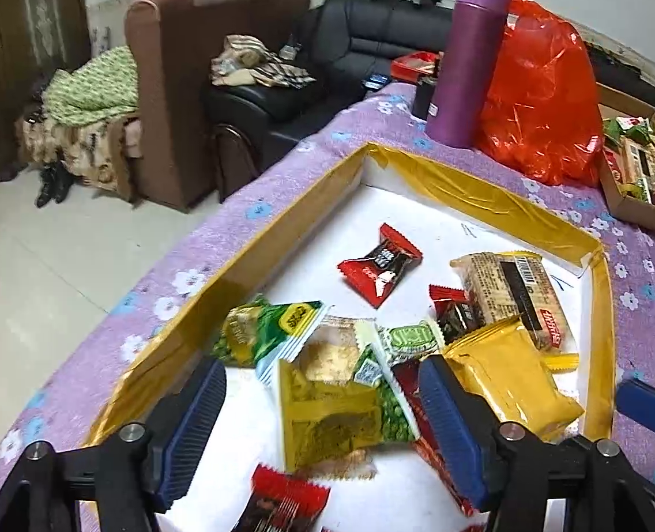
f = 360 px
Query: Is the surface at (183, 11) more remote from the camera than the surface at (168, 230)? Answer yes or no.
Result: No
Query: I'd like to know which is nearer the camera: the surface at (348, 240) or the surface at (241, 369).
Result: The surface at (241, 369)
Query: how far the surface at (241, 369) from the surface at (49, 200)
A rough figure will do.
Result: About 81 in
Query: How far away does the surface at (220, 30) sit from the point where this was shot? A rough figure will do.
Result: About 42 in
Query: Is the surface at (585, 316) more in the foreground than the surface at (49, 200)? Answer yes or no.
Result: Yes
